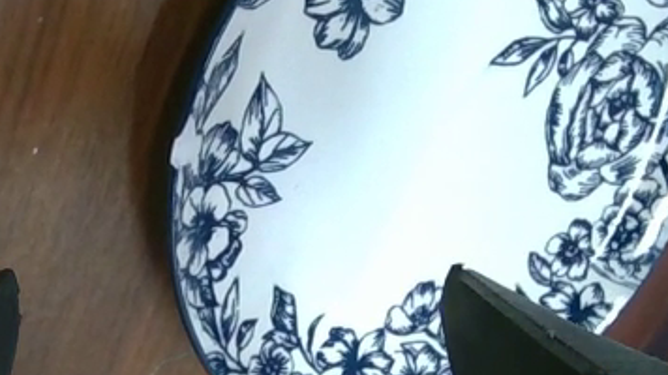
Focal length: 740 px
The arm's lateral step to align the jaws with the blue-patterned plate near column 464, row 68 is 7.5cm right.
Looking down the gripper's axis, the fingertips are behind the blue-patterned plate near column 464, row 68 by 10.0cm.
